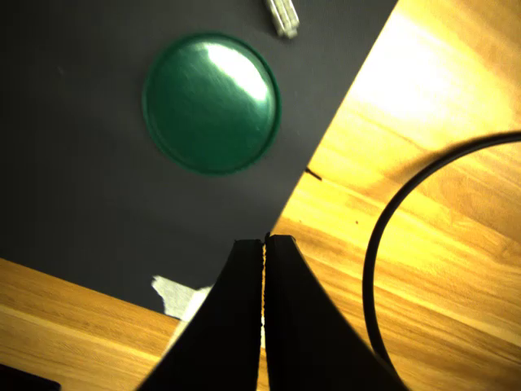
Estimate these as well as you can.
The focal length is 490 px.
how wide is the lid near 211,103, more than 200 millimeters? Yes or no? no
Need depth of the terminal near 282,15 from the camera. About 267 millimeters.
